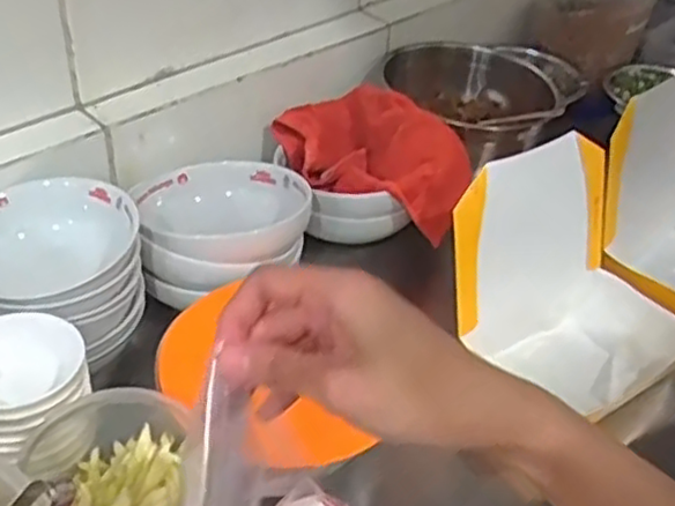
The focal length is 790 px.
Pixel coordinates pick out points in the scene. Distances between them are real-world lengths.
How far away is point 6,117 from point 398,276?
1.396 ft

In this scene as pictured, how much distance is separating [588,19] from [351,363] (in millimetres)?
975

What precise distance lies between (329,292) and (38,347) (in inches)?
13.92

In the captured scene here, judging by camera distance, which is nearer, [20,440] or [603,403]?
[20,440]

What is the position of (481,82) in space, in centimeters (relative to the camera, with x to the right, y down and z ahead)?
(18.8, -22.2, 102.1)

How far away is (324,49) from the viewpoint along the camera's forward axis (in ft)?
2.987

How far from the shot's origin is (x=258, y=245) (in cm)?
71.6

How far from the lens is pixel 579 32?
1.149 meters

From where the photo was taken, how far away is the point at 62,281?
67.6cm

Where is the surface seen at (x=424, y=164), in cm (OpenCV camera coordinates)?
(9.1, -9.2, 81.5)

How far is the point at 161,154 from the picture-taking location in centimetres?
79.6

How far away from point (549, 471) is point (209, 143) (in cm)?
61.6

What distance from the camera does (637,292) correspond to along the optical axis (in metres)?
0.767

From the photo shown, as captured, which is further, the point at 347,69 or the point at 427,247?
the point at 347,69

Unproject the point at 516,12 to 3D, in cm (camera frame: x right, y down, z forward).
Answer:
(27.8, -37.5, 121.9)

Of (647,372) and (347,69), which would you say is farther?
(347,69)

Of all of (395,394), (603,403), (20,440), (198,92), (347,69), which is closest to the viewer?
(395,394)

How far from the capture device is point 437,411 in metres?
0.306

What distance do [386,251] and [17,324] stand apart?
39.9 cm

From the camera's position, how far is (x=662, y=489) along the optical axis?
0.987 feet

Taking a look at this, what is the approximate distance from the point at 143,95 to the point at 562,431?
1.981 feet

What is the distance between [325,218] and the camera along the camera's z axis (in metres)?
0.817

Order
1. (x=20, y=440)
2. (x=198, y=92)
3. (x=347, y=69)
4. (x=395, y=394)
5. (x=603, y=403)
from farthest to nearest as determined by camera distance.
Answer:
(x=347, y=69) → (x=198, y=92) → (x=603, y=403) → (x=20, y=440) → (x=395, y=394)
